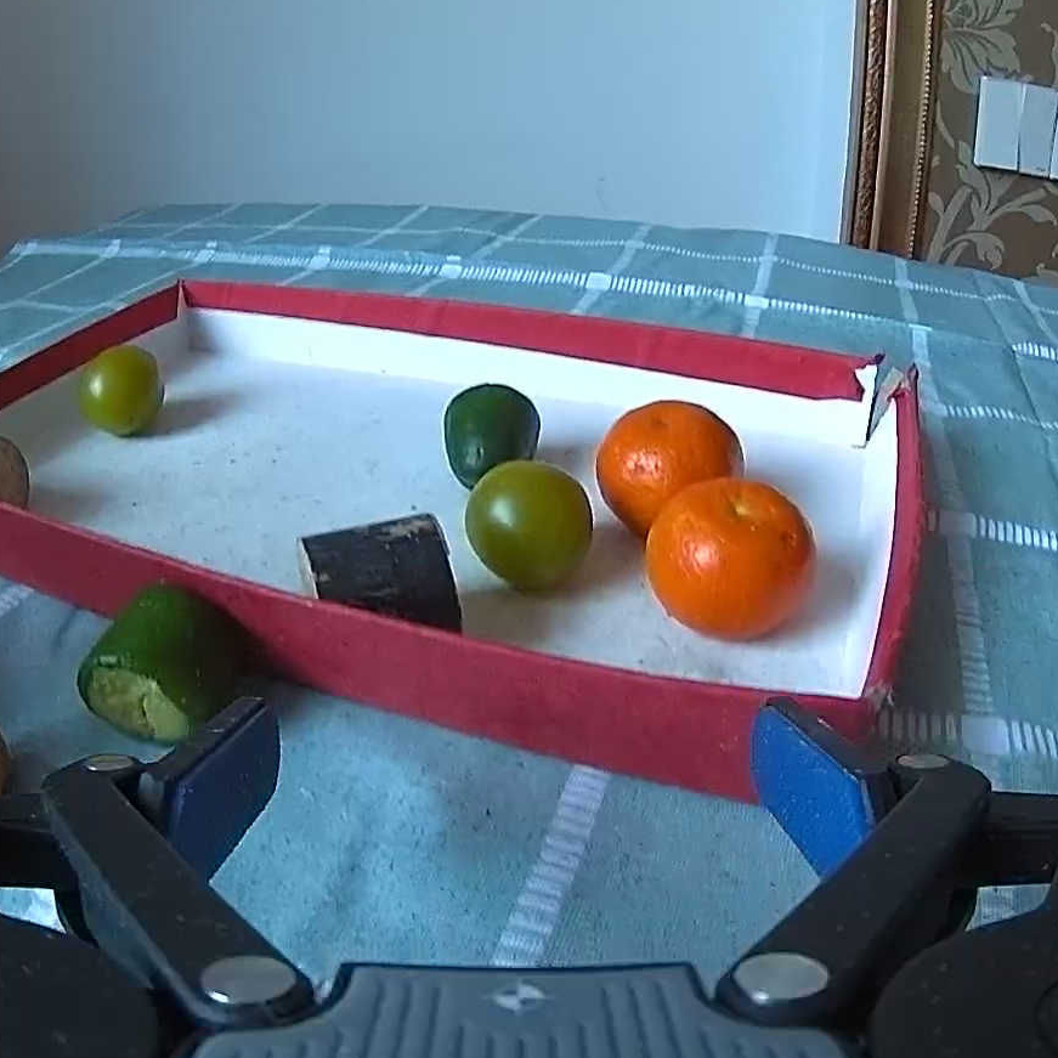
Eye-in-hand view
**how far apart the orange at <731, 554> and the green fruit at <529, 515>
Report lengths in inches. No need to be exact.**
approx. 2 in

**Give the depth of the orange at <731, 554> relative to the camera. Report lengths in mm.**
approx. 221 mm

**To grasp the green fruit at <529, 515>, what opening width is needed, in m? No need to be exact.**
approx. 0.04 m

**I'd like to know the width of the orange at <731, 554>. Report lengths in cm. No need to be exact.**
approx. 4 cm

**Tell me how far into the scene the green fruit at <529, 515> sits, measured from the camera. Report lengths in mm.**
approx. 242 mm

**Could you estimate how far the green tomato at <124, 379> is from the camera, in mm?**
approx. 322 mm

